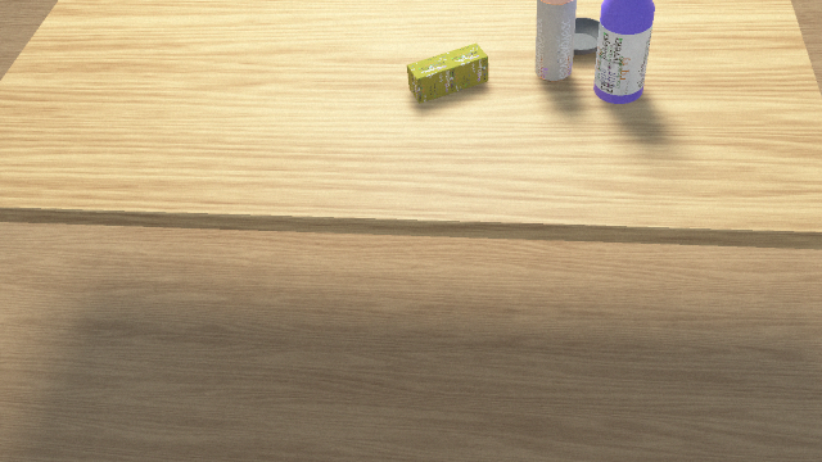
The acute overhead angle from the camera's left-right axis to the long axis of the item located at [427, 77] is 22 degrees.
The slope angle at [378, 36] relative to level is 0 degrees.
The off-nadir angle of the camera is 43 degrees.
